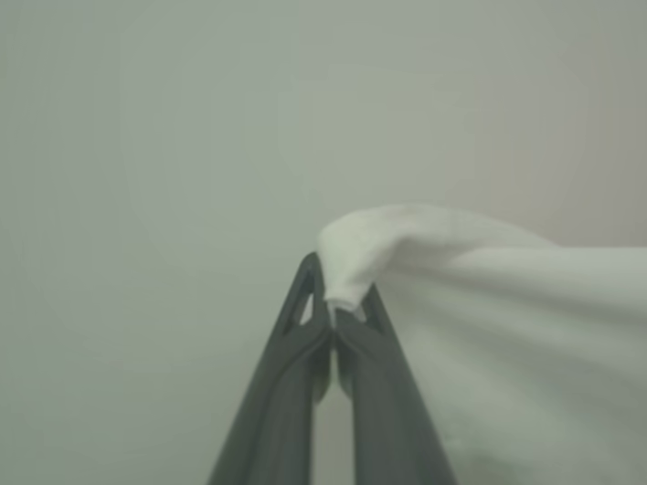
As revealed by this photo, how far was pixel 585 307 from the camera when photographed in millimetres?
126

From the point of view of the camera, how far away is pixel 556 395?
13.6 cm

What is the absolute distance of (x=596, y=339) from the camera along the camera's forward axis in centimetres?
13.1

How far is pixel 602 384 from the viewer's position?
135mm

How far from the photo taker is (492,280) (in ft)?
0.404

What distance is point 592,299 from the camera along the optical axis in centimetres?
12.5

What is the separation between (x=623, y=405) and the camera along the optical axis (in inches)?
5.38
